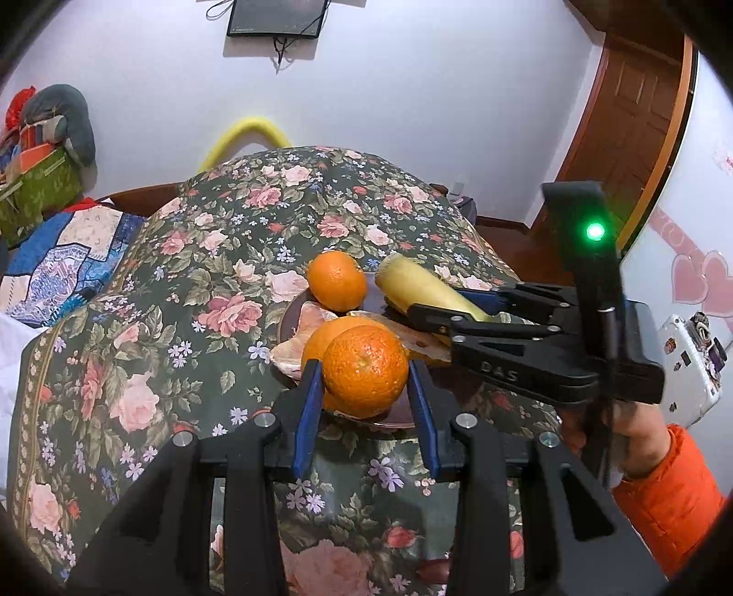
How far off is the spot at pixel (565, 142) from whoever took this picture? In centimeters, please. -> 153 cm
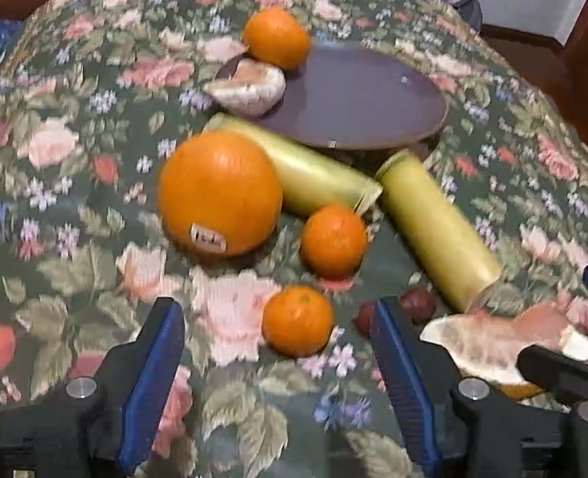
How far off is the spot at pixel (241, 448) from whoever took this picture? In centimeters, please. -> 16 cm
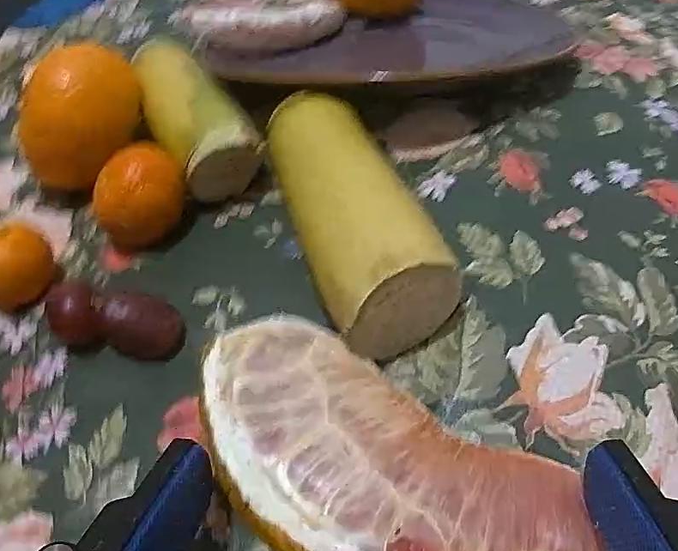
How far off is the spot at pixel (287, 11) from whoever took this picture? In centimeters, please. -> 27 cm
